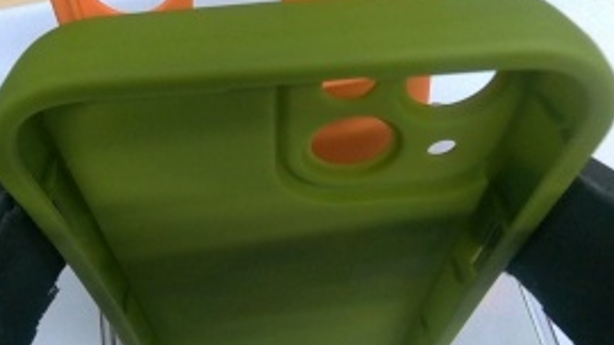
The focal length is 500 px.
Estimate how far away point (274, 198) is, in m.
0.081
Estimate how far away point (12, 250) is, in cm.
7.1
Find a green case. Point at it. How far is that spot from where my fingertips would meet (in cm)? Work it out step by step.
Where the fingertips would meet: at (278, 148), depth ≈ 11.4 cm
Green case: at (280, 268), depth ≈ 9.4 cm
Forward = object depth − fingertip depth = 9.4 − 11.4 = -2.0 cm
Right of the fingertips ≈ -0.1 cm
Down from the fingertips ≈ 2.2 cm
Total distance = √(forward² + right² + down²) = √((-2.0)² + (-0.1)² + 2.2²) = 3.0 cm
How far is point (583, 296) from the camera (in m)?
0.073
